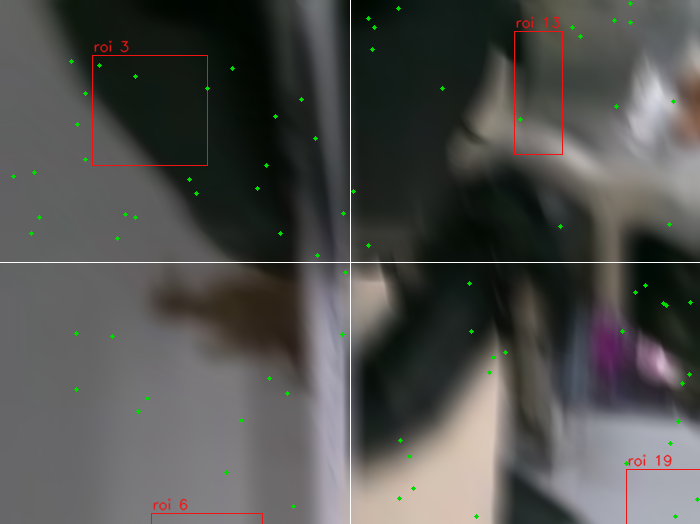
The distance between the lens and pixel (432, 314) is 18.0 cm.
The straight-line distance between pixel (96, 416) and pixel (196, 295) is 2.5 cm.
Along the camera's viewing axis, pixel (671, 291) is 18.0 cm out.
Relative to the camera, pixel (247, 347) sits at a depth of 10.6 cm.
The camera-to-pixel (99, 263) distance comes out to 11.1 cm.
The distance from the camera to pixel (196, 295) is 10.8 cm.
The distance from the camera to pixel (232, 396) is 10.6 cm.
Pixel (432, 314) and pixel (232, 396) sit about 8.3 cm from each other.
